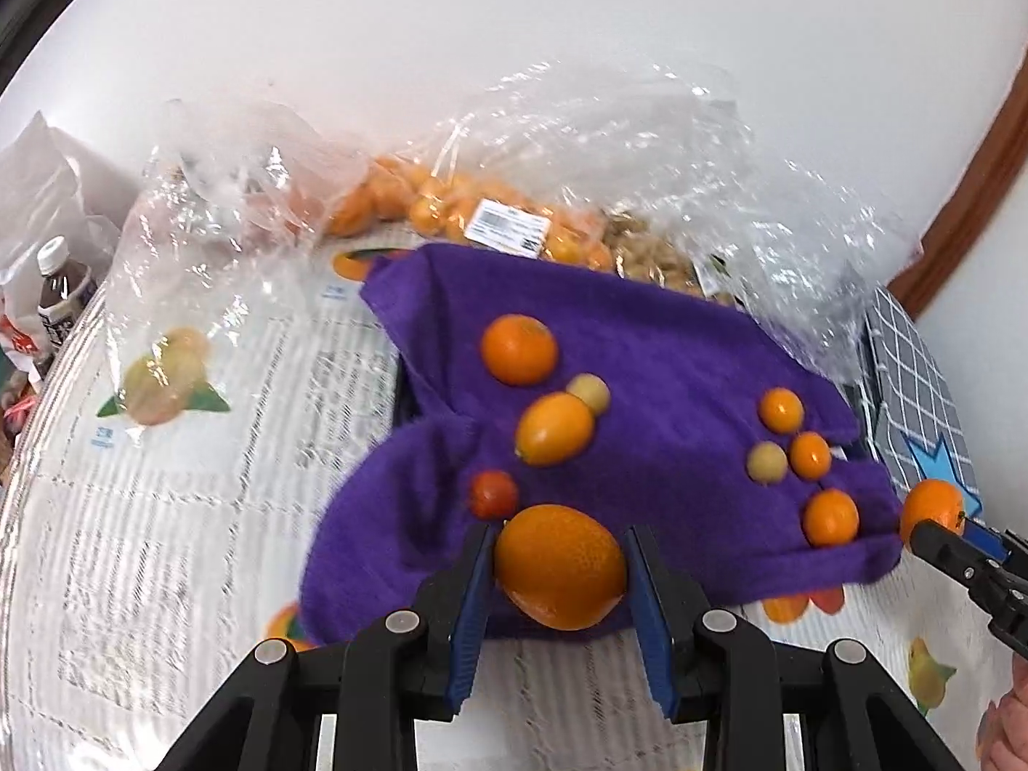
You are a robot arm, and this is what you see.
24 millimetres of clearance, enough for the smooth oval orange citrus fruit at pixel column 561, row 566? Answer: No
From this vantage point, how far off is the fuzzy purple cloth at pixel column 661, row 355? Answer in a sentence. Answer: The fuzzy purple cloth at pixel column 661, row 355 has a depth from the camera of 314 millimetres.
